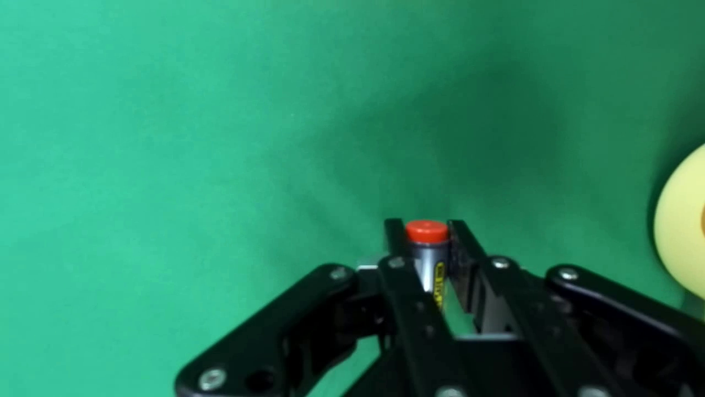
Camera distance of pixel (12, 347) in millimetres?
around 205 mm
how far away is the mug at (683, 220) from the red marker at (428, 232)
Give it in millimetres.
around 119 mm
How far is pixel (186, 381) to pixel (592, 243) in millimetres?
around 195 mm
Estimate the camera's range to the red marker at (428, 232). Give it in millimetres.
around 158 mm
What is the depth value of pixel (12, 226) in millimetres?
around 192 mm
Please report the distance between the lens and the mug at (683, 220). Give it in millimetres.
around 180 mm
What is the distance between the camera and pixel (592, 243) in millimetres?
around 201 mm
If you measured straight from pixel (338, 154) to pixel (85, 24) with a ruler, what would you get in millimetres?
around 121 mm
